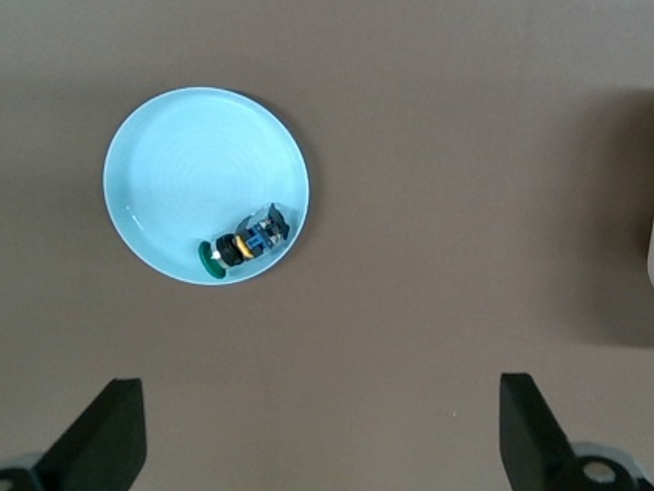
Along the gripper's pointing direction, would the blue plate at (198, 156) lie beyond a 90 cm advance? (Y/N)
Answer:
N.
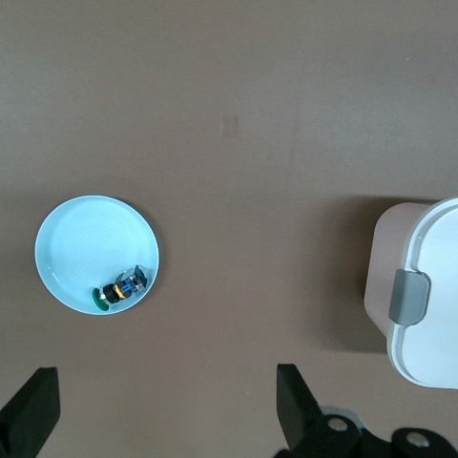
Along the gripper's pointing direction, would the blue plate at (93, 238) lie beyond a 52 cm advance? (Y/N)
Answer:
N.
